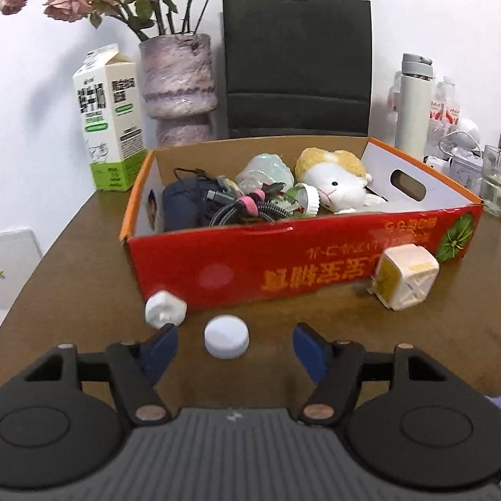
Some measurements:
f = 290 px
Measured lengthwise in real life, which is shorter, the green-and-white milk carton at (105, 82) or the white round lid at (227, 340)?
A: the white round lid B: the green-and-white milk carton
A
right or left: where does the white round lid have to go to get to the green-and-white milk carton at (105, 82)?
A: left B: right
A
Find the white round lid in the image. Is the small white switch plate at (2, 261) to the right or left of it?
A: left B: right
A
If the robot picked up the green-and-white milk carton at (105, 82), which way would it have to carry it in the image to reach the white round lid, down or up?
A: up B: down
B
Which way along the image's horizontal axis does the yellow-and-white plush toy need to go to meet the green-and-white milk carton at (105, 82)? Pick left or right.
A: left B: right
A
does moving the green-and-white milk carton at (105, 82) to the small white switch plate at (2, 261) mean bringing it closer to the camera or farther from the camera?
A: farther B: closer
A
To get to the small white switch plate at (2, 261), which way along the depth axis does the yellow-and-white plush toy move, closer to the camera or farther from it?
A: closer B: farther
B
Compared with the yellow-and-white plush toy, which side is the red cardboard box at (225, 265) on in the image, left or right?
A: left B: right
A
